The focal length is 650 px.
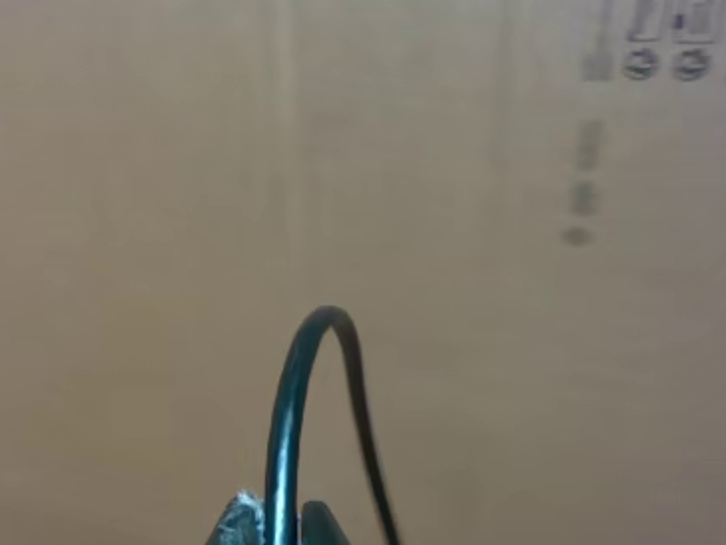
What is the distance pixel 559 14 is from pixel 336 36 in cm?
12.6

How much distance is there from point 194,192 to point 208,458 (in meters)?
0.261

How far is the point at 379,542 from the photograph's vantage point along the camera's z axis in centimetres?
57.6

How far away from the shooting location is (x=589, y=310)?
42.8 cm

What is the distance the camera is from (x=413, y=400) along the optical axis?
0.497 meters

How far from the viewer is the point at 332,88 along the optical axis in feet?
1.353

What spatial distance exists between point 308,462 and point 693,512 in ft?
0.959

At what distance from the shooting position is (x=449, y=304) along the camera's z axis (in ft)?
1.490

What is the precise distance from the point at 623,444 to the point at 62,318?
0.474 metres

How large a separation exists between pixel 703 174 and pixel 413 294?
0.185 metres

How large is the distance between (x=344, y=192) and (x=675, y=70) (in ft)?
0.655

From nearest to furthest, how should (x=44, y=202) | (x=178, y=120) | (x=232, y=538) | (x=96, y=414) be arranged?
(x=232, y=538) → (x=178, y=120) → (x=44, y=202) → (x=96, y=414)

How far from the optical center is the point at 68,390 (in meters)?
0.608

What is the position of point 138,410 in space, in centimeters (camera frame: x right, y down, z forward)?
(-21.2, 13.0, 59.0)

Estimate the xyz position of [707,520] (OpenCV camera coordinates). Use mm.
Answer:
(242, 175, 476)

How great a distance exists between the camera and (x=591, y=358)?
0.443 metres

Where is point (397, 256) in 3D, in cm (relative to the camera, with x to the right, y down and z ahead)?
(2.3, -1.1, 44.8)

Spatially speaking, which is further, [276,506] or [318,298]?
[318,298]

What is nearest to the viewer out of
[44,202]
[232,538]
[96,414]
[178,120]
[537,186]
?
[232,538]

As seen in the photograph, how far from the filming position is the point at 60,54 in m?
0.459

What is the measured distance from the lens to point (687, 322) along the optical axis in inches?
16.38

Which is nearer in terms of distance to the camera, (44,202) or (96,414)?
(44,202)

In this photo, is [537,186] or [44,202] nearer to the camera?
[537,186]
